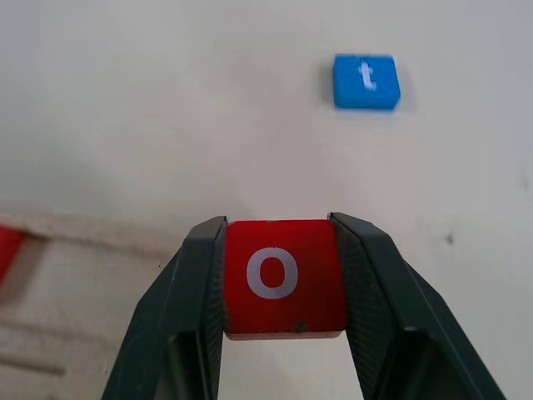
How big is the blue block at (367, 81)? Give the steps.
True size ≈ 3.3 cm
Edges: (333, 81), (398, 82)
Size in the image = √((398 − 333)² + (82 − 81)²) = 65 px
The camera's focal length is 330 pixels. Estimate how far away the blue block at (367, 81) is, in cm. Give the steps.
Depth = focal length × true size / size in the image = 330 × 3.3 / 65 = 16.8 cm
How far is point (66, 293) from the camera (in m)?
0.14
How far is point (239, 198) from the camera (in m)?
0.15
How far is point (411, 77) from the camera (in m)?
0.18
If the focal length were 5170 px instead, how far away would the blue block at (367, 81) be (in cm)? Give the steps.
Depth = focal length × true size / size in the image = 5170 × 3.3 / 65 = 262.5 cm
